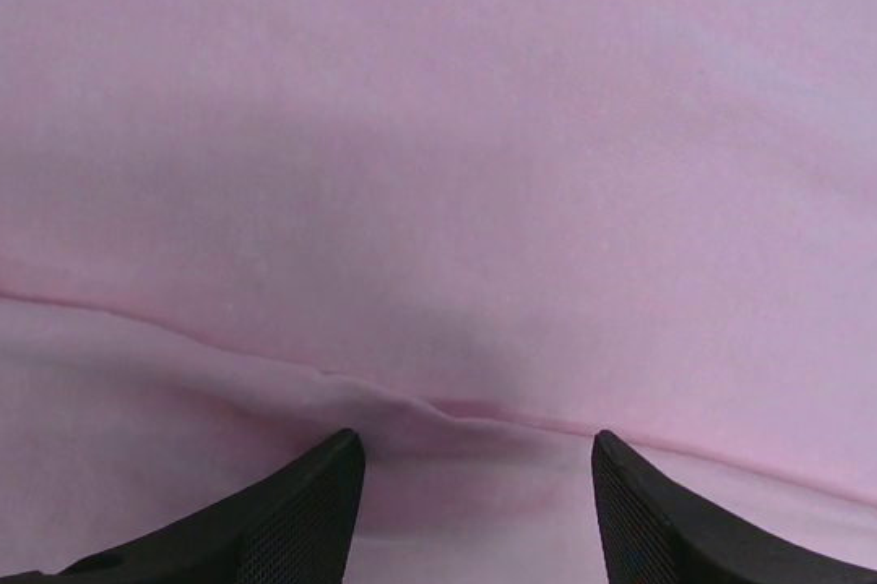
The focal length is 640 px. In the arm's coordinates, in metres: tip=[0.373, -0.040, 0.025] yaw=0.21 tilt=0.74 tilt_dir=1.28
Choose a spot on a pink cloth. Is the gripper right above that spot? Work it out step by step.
Pink cloth: at (478, 218)
Where the gripper would land: (457, 432)
Error right in the image ≈ 0.007 m
Error up in the image ≈ 0.052 m
Image right, in the arm's axes = (cos(yaw), sin(yaw)) = (cos(0.21), sin(0.21)) = (0.978, 0.208)
Image up, in the arm's axes = (-sin(yaw), cos(yaw)) = (-0.208, 0.978)
Move = error right × image right + error up × image up = 0.007 × (0.978, 0.208) + 0.052 × (-0.208, 0.978) = (-0.004, 0.052) m
New position = tip + move = (0.373, -0.040) + (-0.004, 0.052) = (0.369, 0.012) m
Distance to move = √((-0.004)² + 0.052²) = 0.052 m
Lined up (within 0.02 m)? 0.052 ≥ 0.02, so no
